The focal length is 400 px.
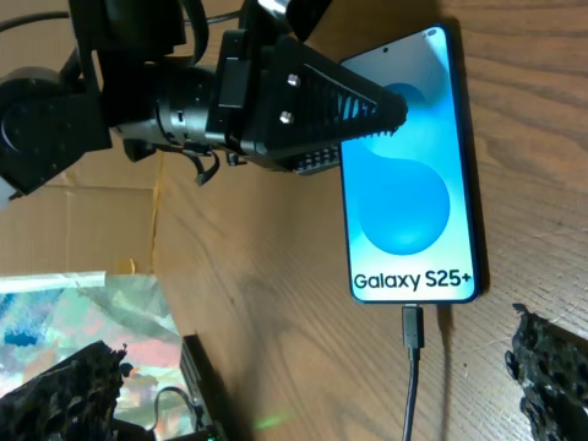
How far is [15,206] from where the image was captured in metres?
0.782

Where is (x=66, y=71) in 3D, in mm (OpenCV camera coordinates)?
(-140, -92, 245)

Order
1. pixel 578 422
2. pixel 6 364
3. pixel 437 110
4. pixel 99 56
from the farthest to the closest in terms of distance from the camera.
pixel 6 364 → pixel 99 56 → pixel 437 110 → pixel 578 422

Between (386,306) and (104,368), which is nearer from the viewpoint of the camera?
(104,368)

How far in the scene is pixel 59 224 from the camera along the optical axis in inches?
32.78

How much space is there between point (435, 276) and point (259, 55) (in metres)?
0.156

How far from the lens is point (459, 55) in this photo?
0.725 feet

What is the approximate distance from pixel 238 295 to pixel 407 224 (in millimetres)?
309

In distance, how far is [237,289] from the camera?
1.638ft

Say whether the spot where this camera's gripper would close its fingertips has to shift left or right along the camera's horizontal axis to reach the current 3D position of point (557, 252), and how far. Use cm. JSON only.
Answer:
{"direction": "right", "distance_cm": 11.8}

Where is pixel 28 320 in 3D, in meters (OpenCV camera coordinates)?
(-0.587, 0.222, 0.883)

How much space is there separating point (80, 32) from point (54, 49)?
2.027 ft

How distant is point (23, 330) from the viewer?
0.885 metres

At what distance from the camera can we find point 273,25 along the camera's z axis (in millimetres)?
243

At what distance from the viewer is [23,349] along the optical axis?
90.1 centimetres

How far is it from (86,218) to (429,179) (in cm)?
81.6

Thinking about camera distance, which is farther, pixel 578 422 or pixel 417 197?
pixel 417 197

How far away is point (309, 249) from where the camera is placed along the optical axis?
355mm

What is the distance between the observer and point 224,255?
0.539m

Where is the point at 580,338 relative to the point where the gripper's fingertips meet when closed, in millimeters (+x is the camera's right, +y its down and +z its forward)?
(122, 16, 73)

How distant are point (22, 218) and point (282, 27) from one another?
0.778 metres

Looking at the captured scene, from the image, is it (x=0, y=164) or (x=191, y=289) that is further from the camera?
(x=191, y=289)

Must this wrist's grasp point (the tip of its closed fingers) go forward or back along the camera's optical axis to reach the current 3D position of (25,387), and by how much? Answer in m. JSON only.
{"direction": "back", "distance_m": 0.022}

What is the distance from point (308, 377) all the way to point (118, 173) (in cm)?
67.1

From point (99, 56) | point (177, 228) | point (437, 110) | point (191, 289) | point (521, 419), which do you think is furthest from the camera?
point (177, 228)

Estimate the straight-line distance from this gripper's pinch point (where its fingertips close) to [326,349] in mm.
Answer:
248

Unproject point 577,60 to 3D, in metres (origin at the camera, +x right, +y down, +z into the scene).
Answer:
(0.124, -0.070, 0.170)
